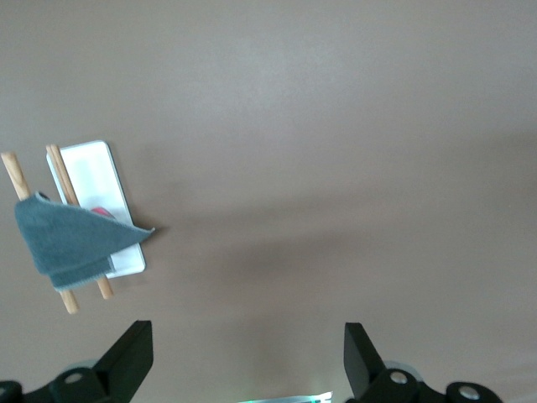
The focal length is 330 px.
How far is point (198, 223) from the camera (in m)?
0.578
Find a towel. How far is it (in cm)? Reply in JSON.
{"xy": [71, 239], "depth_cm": 46.8}
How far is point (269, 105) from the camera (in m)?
0.531
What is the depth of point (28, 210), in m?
0.431
